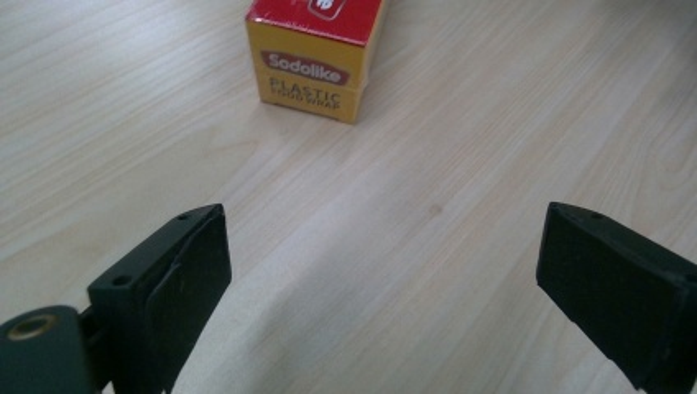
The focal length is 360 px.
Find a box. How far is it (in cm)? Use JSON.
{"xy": [313, 36], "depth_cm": 14.5}
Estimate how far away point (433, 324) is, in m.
0.15
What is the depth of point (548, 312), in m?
0.15
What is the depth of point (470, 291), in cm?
15.5
